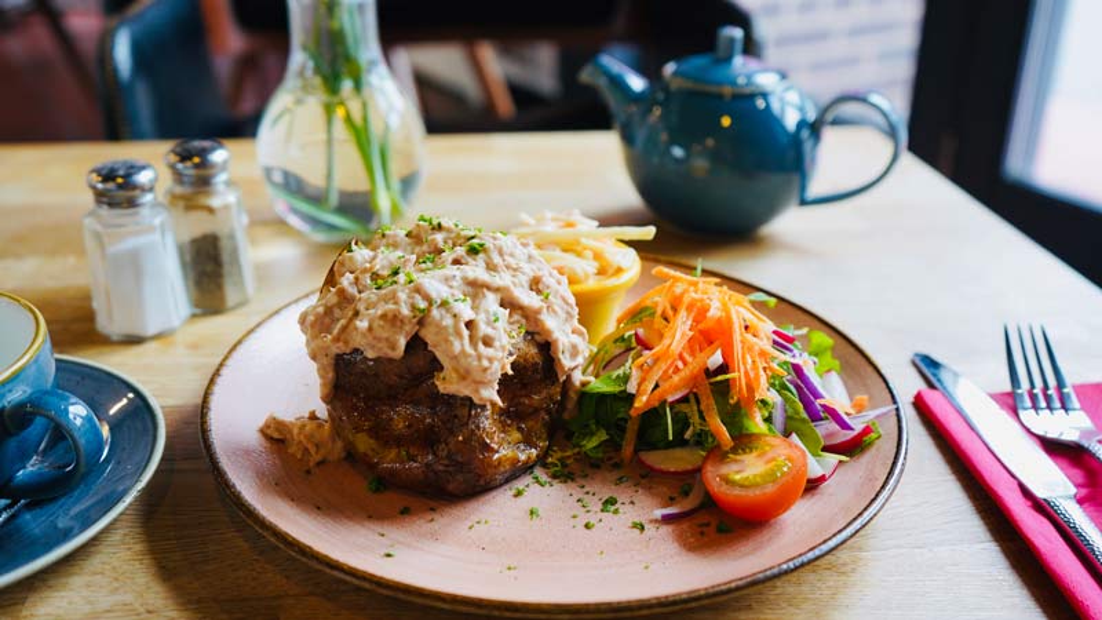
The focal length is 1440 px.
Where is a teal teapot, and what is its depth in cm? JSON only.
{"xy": [725, 137], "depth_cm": 77.4}
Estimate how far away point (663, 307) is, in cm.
63.7
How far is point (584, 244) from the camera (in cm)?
69.5
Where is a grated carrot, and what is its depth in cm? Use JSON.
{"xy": [696, 343], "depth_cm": 61.8}
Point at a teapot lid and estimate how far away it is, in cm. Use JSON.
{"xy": [723, 69], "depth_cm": 78.6}
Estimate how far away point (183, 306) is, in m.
0.72
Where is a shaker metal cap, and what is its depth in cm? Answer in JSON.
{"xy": [123, 182], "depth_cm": 67.2}
